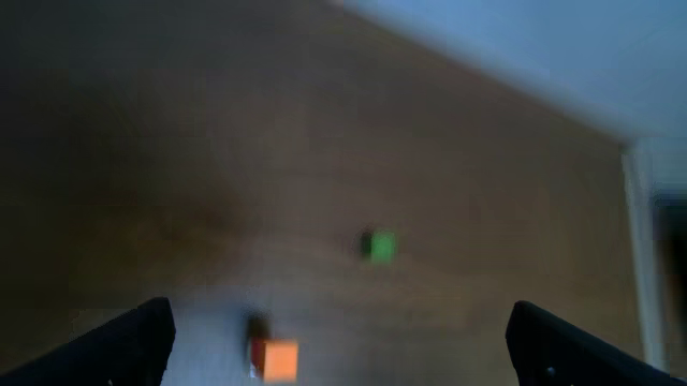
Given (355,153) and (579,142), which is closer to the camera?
(355,153)

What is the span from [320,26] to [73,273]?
1.348 feet

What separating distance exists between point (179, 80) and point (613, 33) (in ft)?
2.175

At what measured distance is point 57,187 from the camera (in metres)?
0.300

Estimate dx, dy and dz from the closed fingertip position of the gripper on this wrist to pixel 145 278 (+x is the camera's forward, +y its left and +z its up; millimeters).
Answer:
(212, 170, -40)

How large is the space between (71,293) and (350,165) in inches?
12.09

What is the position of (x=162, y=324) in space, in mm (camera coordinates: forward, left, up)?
(95, 48, -36)

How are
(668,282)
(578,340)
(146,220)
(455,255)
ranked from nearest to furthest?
(578,340), (146,220), (455,255), (668,282)

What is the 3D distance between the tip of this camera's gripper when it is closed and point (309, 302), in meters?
0.281

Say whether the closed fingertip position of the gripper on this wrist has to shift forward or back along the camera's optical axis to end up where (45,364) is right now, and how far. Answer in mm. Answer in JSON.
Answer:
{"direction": "back", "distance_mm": 32}

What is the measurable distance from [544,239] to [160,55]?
2.000ft

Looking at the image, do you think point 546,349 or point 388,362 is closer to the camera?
point 546,349

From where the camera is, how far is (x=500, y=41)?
59.7cm

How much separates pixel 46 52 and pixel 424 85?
1.536ft

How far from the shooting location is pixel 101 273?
0.296 m

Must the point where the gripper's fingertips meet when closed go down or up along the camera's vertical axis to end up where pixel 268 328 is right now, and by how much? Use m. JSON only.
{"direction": "down", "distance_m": 0.096}

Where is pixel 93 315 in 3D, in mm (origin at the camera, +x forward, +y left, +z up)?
(284, 199, -100)

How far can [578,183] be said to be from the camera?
2.157 feet

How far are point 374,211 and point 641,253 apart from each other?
2.021 ft

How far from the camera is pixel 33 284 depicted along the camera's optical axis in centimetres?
27.5

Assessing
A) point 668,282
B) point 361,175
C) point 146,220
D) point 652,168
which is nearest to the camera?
point 146,220

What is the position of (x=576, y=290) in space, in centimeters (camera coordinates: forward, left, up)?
(56.5, -39.5, -15.8)

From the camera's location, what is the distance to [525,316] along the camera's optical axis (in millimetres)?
85

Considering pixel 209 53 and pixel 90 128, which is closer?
pixel 90 128

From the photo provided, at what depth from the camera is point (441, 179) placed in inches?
19.80

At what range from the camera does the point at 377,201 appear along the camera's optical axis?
443 mm

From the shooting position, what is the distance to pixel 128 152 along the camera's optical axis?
0.333m
